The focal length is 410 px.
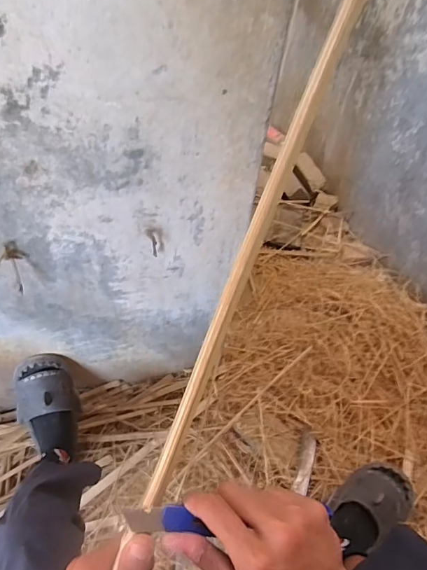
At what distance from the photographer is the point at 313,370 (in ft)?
3.725

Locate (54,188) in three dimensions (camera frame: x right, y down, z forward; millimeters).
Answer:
(-243, -139, 629)

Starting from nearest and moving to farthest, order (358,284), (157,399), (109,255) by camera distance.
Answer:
1. (109,255)
2. (157,399)
3. (358,284)

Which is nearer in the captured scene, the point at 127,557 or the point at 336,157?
the point at 127,557

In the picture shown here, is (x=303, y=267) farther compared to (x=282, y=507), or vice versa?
(x=303, y=267)

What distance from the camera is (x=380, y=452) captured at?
95.8cm

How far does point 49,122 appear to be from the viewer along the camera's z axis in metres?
0.565

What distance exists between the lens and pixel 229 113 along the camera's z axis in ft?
2.114

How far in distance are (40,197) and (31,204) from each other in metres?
0.018

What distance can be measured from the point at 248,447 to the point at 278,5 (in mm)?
815

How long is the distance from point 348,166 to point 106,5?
1255mm

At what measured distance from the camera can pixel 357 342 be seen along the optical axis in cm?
120.0

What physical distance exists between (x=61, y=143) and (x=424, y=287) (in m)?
1.146

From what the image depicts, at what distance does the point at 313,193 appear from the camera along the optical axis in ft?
5.553

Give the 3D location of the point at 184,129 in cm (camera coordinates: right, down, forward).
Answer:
(-4.7, -21.3, 63.2)

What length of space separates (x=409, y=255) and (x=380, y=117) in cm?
44.2

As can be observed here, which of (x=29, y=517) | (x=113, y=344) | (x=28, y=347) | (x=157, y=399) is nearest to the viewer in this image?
(x=29, y=517)

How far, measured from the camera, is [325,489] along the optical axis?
0.878m

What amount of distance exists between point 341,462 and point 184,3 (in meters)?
0.879

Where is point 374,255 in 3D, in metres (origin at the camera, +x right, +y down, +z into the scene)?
(0.544, -0.079, 1.515)

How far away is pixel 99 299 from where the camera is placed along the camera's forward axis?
31.90 inches

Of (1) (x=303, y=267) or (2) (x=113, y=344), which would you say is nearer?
(2) (x=113, y=344)

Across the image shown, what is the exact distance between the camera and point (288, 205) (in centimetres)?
173.2
